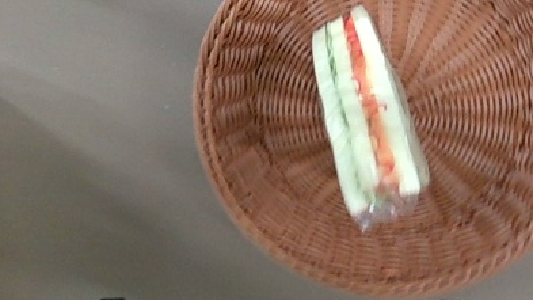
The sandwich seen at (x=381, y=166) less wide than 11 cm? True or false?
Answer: True
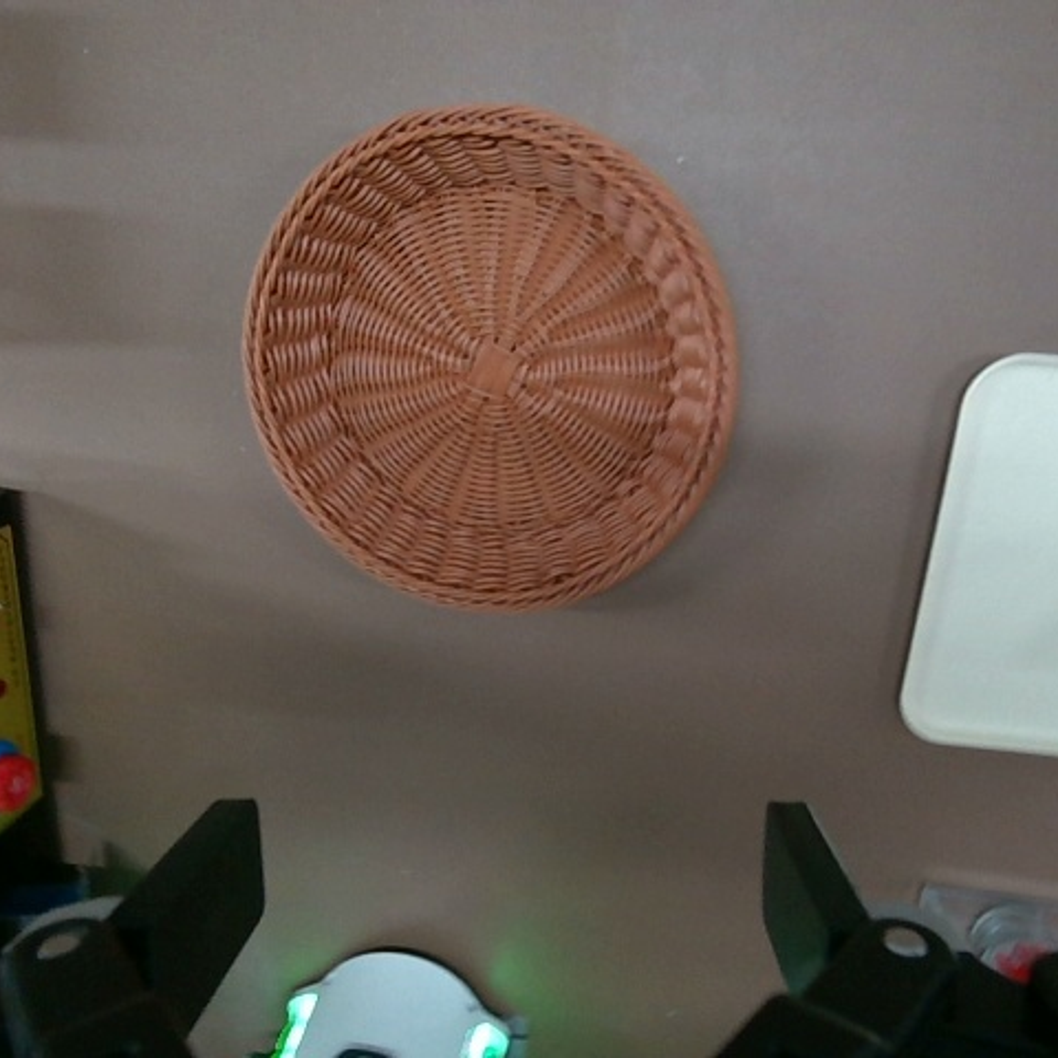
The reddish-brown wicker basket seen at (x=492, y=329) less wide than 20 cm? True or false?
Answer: False
